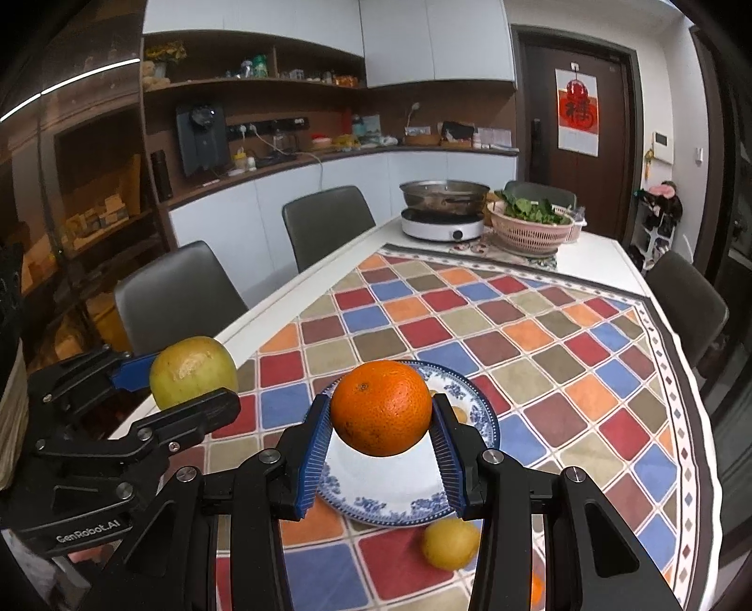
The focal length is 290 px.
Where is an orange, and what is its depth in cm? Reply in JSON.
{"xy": [382, 408], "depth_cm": 9.6}
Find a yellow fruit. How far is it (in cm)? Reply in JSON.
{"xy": [450, 543], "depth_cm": 17.0}
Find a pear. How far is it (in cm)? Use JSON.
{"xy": [193, 372], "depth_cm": 11.1}
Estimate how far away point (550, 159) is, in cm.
164.7
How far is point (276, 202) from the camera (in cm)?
111.2
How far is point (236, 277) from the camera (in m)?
1.03
